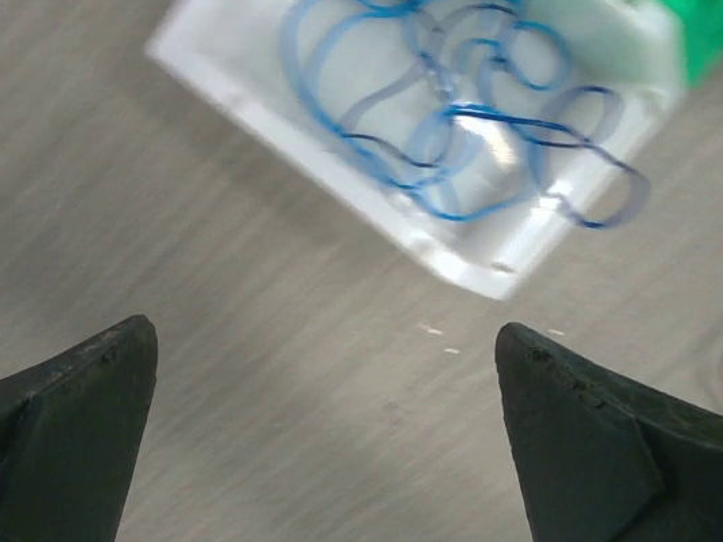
Input: Identify whichever of the spot at pixel column 637, row 170 and the spot at pixel column 85, row 451 lies farther from the camera.
A. the spot at pixel column 637, row 170 B. the spot at pixel column 85, row 451
Output: A
Input: How far apart, point to point, are the spot at pixel column 155, row 450 and the spot at pixel column 292, row 82?
A. 6.4 cm B. 9.7 cm C. 14.6 cm D. 21.9 cm
Output: D
Input: Give me the depth of the spot at pixel column 292, row 82.
A. 46.6 cm B. 27.6 cm
Output: B
Input: How do the spot at pixel column 330, row 403 and the spot at pixel column 83, row 406 compare, which is closer to the camera?
A. the spot at pixel column 83, row 406 B. the spot at pixel column 330, row 403
Output: A
Input: Tell me the distance from the viewpoint to the spot at pixel column 155, row 450.
A. 69.0 cm B. 16.3 cm C. 33.6 cm D. 8.0 cm
Output: C
